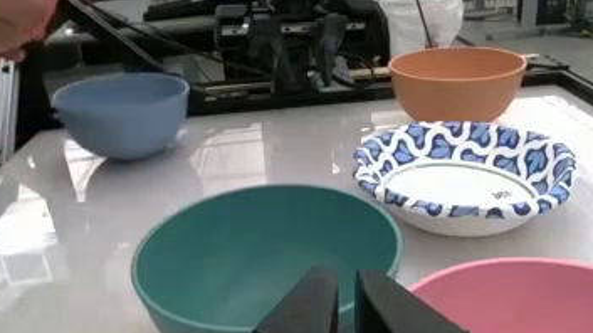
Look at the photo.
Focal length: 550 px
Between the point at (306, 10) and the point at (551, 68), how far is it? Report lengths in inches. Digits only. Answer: 17.3
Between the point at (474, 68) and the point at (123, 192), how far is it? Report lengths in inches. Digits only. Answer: 17.7
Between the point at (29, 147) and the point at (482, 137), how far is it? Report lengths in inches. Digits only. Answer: 23.1
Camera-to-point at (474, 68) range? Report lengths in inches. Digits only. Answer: 27.4
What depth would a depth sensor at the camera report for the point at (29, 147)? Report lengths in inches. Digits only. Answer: 29.3
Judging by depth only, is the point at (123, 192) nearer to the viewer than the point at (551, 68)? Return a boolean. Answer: true
